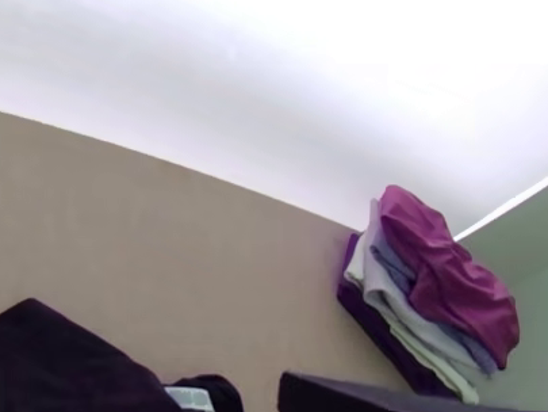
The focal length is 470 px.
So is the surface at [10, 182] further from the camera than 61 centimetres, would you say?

no

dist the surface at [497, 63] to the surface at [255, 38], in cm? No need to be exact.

40

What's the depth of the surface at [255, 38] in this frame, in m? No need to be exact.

0.51

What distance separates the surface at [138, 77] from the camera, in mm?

500

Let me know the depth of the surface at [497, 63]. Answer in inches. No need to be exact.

25

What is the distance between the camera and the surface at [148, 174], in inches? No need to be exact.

20

